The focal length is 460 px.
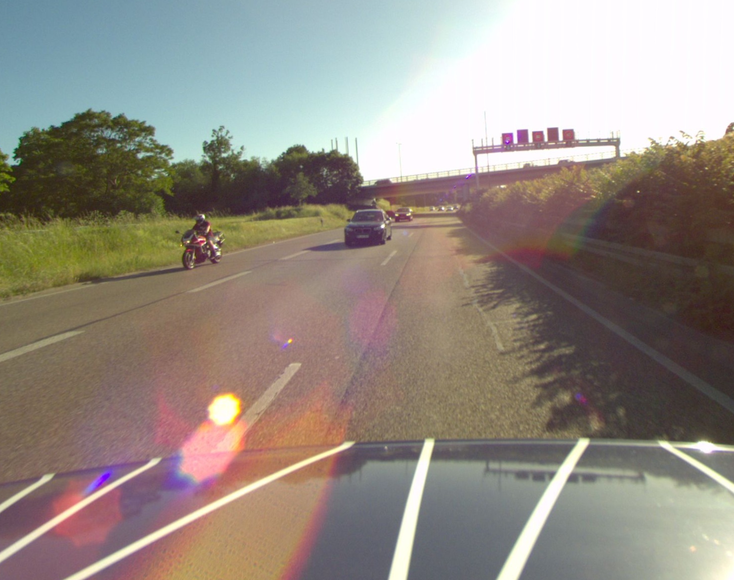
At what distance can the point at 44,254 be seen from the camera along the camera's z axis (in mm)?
15676

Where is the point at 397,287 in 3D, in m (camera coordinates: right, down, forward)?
(0.73, -0.06, 9.63)

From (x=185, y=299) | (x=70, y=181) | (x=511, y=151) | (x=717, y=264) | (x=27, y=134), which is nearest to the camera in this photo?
(x=717, y=264)

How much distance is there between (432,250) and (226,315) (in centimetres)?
1066

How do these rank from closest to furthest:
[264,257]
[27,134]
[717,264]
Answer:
[717,264] < [264,257] < [27,134]

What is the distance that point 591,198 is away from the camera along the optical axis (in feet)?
32.3

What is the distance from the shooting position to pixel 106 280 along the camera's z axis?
1369cm

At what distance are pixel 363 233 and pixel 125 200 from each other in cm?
5221

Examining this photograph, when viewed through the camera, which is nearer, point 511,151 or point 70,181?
point 511,151

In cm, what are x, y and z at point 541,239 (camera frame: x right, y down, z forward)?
(508, -141, 1252)

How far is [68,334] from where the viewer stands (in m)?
7.69

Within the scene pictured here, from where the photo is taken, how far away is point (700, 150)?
6.21 m

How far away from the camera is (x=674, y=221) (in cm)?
630

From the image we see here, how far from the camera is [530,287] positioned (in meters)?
8.98

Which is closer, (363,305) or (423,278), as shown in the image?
(363,305)

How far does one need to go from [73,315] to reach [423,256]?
923cm

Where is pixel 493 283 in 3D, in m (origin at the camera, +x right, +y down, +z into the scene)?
(2.81, -0.14, 9.74)

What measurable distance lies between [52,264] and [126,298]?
633 cm

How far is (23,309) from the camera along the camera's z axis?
1025 centimetres

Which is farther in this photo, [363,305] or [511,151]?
[511,151]

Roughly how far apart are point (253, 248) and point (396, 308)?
1573 centimetres

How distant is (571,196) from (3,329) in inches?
456

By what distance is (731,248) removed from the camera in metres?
4.86
